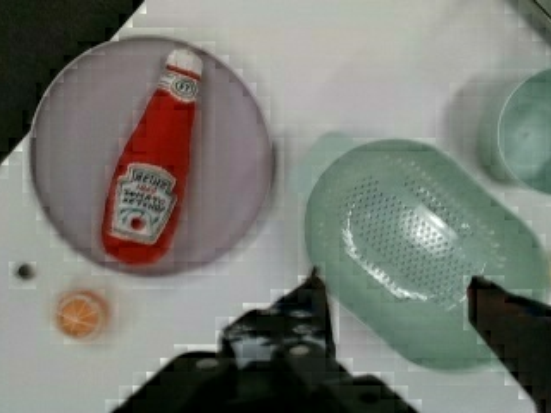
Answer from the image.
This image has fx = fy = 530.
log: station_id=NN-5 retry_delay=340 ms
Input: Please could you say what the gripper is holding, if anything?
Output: It doesn't appear to be holding anything.
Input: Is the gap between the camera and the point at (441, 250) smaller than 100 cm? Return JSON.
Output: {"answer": true}
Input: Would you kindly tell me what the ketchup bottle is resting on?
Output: A round greyish plate
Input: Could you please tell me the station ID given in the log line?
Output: NN-5
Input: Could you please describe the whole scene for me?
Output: A light-coloured surface is seen from above, with a round greyish plate holding a red Heinz ketchup bottle on the left. On the right are a pale green dish with a pattern of small holes and part of a green cup or bowl, and a small orange item sits at the lower left. Dark gripper fingers reach in from the bottom and right edges.
